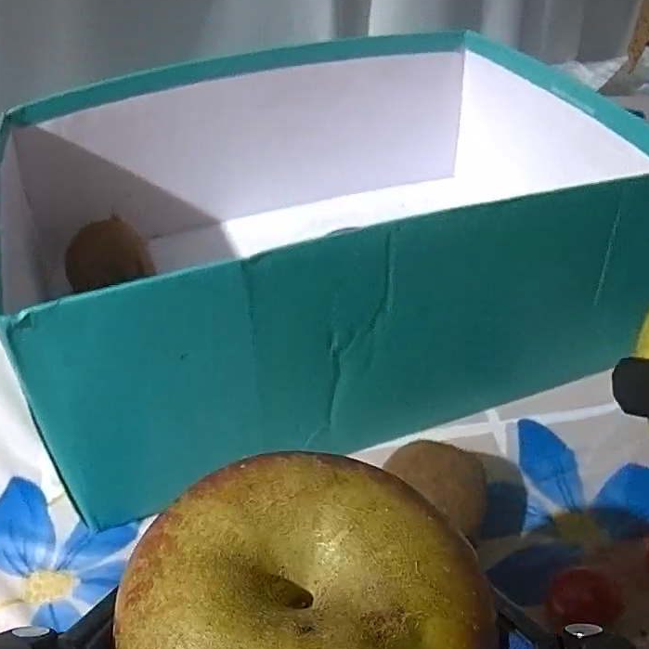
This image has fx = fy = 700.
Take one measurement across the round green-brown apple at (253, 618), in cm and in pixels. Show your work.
Real size ≈ 6.2 cm
Opposite edges: (115, 618), (494, 618)
Size in the image = 494 - 115 = 379 px
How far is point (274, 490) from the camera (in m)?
0.115
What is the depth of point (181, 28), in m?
0.452
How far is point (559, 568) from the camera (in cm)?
24.7
